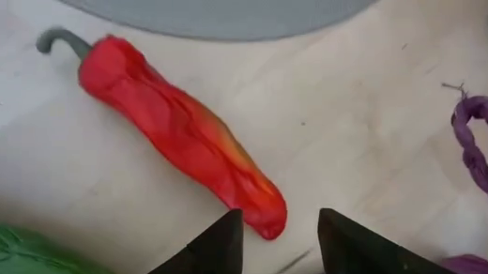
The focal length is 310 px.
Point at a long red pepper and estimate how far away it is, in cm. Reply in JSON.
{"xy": [182, 132], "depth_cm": 14.2}
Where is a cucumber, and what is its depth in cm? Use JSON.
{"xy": [3, 253], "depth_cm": 11.6}
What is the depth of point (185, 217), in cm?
17.1
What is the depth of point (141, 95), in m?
0.136
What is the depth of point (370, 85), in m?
0.218
